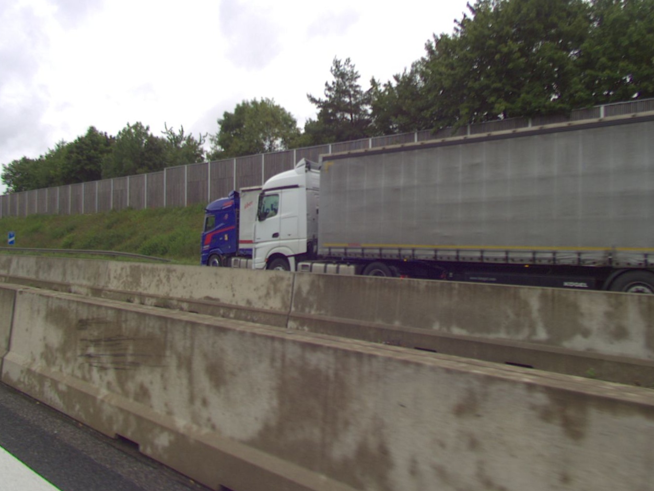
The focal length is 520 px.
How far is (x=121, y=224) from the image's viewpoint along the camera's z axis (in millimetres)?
56000

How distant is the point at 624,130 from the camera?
1032cm

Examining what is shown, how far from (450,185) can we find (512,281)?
6.73 m

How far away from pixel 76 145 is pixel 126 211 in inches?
751

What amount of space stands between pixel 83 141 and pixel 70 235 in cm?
2045

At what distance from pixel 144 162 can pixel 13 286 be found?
51.8m

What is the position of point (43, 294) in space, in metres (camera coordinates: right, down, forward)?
(-6.89, 1.15, 12.42)

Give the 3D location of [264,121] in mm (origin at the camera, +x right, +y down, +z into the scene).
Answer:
(-5932, -11293, 48235)

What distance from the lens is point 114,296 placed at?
11.6 m

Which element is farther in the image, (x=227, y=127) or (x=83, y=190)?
(x=83, y=190)

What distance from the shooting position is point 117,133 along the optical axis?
6556 cm

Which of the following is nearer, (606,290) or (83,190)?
(606,290)

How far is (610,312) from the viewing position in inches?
215

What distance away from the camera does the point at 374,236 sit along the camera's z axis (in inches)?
622

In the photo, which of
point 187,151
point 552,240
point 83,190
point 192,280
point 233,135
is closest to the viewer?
point 192,280

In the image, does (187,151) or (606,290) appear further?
(187,151)

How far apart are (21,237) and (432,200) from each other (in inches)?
2820

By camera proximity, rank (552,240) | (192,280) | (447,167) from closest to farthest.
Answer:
(192,280) → (552,240) → (447,167)

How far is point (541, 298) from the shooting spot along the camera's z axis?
230 inches

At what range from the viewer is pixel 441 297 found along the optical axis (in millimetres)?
6611

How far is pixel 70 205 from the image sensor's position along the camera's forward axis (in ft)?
239

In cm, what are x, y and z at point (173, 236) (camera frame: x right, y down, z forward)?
(-1374, -82, 4602)

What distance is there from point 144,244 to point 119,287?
36093 millimetres
